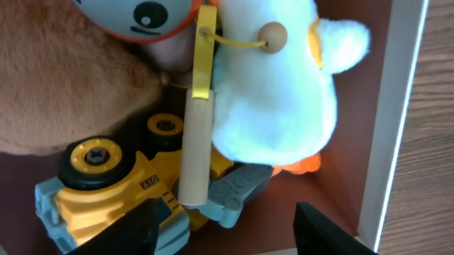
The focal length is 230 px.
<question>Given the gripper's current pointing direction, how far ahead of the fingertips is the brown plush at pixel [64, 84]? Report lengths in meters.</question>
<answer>0.019</answer>
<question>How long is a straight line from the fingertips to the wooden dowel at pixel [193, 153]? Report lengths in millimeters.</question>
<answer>31</answer>
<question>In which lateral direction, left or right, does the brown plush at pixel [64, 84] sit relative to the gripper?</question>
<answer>left</answer>
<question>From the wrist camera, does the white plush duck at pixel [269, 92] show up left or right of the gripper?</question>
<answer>right</answer>
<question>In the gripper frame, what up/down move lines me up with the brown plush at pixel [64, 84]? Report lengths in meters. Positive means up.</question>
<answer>0.048</answer>
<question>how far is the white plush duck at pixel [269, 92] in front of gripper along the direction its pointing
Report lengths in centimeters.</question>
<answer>2.9</answer>
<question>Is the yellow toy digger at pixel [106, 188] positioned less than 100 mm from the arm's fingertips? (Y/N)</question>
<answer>Y</answer>
